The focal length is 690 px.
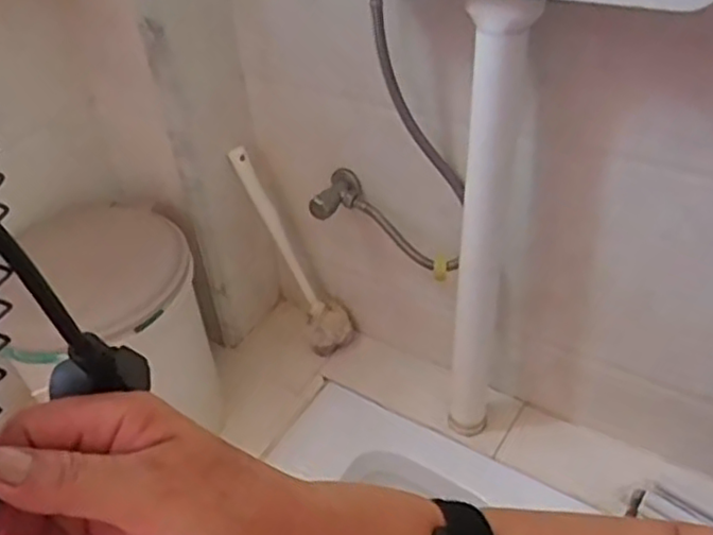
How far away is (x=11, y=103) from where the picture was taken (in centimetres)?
103.8

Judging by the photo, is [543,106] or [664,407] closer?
[543,106]

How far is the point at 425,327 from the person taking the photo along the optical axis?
1049mm

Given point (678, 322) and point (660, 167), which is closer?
point (660, 167)

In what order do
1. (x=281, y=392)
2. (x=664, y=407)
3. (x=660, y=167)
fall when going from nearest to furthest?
(x=660, y=167)
(x=664, y=407)
(x=281, y=392)

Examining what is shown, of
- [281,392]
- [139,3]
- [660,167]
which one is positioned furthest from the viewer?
[281,392]

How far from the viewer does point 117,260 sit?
2.999ft

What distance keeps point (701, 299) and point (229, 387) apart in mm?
655

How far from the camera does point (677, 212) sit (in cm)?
73.6

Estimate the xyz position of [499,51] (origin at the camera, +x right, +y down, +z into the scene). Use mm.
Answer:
(135, -205, 669)

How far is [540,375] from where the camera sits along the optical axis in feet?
3.158

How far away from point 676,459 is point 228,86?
78.8 cm

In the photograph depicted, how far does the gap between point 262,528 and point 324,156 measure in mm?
758

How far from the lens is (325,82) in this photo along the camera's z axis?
870 mm

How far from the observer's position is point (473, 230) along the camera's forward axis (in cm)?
85.6

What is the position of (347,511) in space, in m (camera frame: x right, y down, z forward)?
(-0.004, 0.094, 0.269)

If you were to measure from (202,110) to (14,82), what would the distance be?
0.290 m

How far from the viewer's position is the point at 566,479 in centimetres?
92.9

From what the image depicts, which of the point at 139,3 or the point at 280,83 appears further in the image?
the point at 280,83

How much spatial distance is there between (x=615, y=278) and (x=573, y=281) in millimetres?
49

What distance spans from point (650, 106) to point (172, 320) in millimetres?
635

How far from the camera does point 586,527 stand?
1.047 feet

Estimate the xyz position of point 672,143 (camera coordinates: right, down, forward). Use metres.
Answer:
(0.302, -0.118, 0.684)
